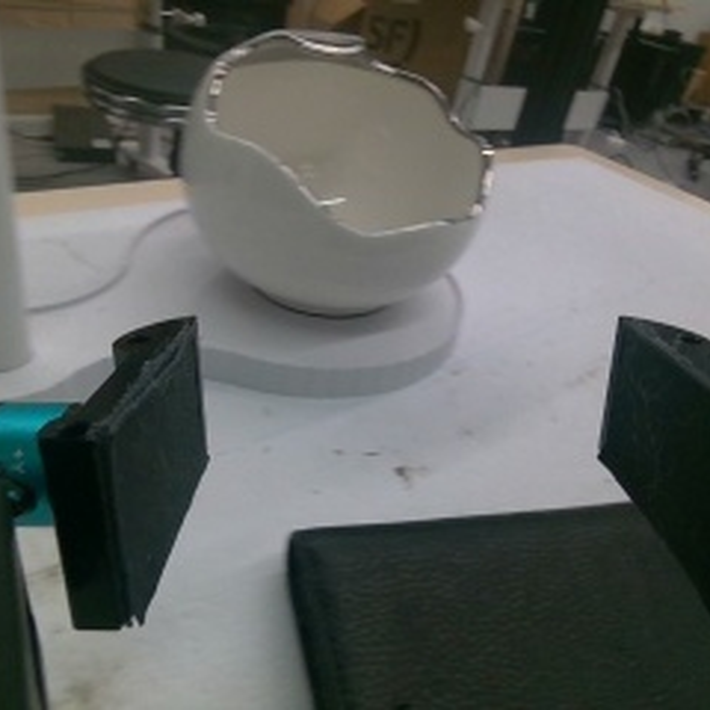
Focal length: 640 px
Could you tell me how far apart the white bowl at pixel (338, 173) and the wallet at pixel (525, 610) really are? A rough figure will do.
24 centimeters

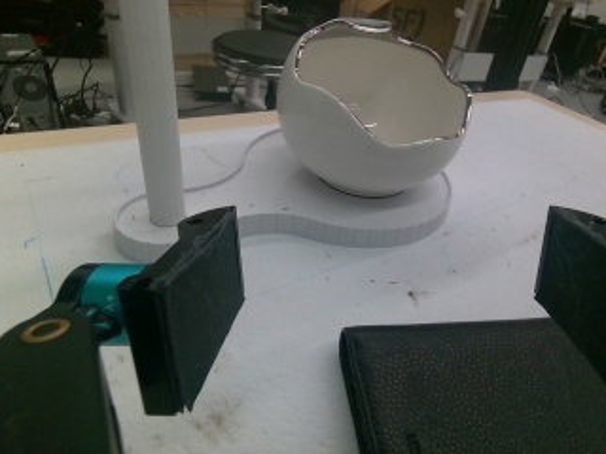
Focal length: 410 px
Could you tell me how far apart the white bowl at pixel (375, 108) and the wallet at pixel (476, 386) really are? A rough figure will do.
24 centimeters

